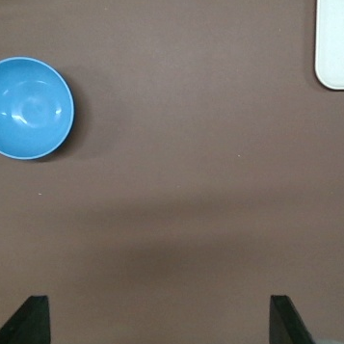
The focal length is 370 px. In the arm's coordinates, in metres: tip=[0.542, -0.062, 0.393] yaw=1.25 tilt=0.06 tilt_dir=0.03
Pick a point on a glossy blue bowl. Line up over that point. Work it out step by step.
Glossy blue bowl: at (22, 109)
Going straight down, the gripper lands at: (172, 166)
Error right in the image ≈ -0.210 m
Error up in the image ≈ 0.089 m
Image right, in the arm's axes = (cos(yaw), sin(yaw)) = (cos(1.25), sin(1.25)) = (0.315, 0.949)
Image up, in the arm's axes = (-sin(yaw), cos(yaw)) = (-0.949, 0.315)
Move = error right * image right + error up * image up = -0.210 * (0.315, 0.949) + 0.089 * (-0.949, 0.315) = (-0.151, -0.171) m
New position = tip + move = (0.542, -0.062) + (-0.151, -0.171) = (0.391, -0.233) m
Distance to move = sqrt((-0.151)^2 + (-0.171)^2) = 0.228 m
Already lined up (within 0.02 m)? 0.228 >= 0.02, so no
